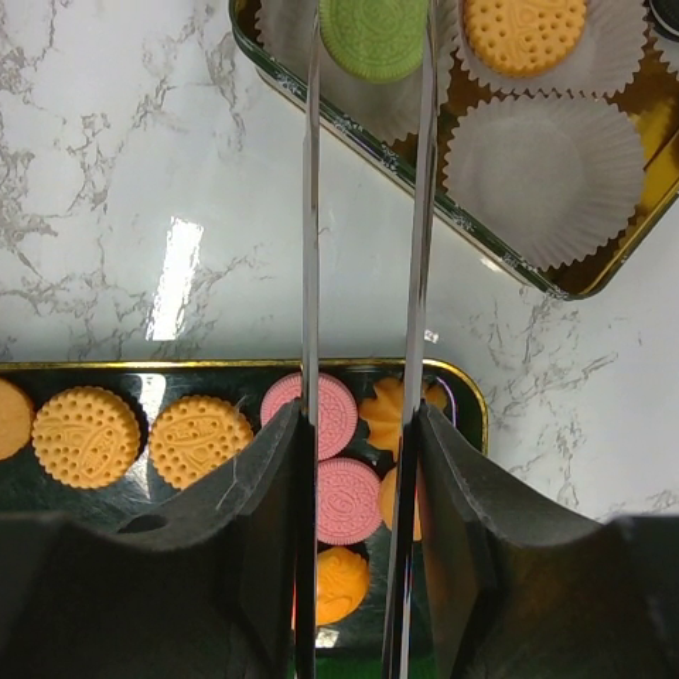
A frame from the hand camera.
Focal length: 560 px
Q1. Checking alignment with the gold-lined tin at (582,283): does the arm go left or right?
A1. Going by the photo, right.

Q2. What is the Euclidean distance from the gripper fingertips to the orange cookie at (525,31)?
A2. 17.5 cm.

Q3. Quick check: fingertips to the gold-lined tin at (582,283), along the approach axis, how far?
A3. It's 7.6 cm.

